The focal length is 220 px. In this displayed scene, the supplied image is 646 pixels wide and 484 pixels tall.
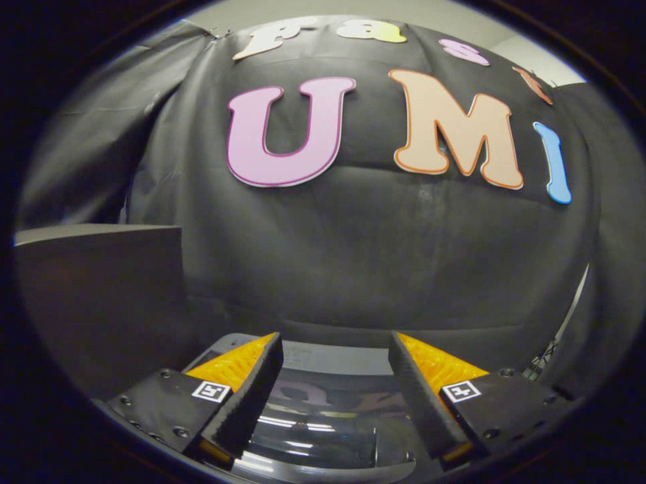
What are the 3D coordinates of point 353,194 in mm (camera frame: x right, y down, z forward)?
(57, -103, 405)

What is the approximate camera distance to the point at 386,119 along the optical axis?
36.6 centimetres

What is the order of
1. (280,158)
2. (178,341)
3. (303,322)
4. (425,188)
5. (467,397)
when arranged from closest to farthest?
(467,397) < (178,341) < (425,188) < (280,158) < (303,322)

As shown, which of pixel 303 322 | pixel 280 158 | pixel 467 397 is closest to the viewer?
pixel 467 397

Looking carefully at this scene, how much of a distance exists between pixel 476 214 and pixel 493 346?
40.2 centimetres

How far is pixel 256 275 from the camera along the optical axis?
1.517 feet

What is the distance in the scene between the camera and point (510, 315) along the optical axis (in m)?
0.369

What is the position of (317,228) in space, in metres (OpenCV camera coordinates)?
(-0.011, -0.029, 0.427)

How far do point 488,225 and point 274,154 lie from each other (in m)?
0.478

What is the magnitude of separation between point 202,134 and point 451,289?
0.725 meters

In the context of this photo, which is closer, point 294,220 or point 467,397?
point 467,397

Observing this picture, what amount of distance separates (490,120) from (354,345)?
2.254 ft

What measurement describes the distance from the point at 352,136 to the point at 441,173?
191 millimetres

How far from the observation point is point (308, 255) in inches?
17.23

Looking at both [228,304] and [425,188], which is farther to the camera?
[228,304]

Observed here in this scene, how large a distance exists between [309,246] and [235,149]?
30.3 cm

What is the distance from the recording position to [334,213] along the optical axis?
1.370 ft

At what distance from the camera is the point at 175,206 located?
0.455 meters

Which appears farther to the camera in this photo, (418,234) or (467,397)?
(418,234)

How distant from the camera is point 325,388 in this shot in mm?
215

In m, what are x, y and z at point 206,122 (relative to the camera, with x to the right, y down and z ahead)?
(-0.308, -0.357, 0.427)

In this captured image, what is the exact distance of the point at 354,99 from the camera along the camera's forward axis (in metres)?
0.368

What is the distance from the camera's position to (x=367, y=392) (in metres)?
0.207
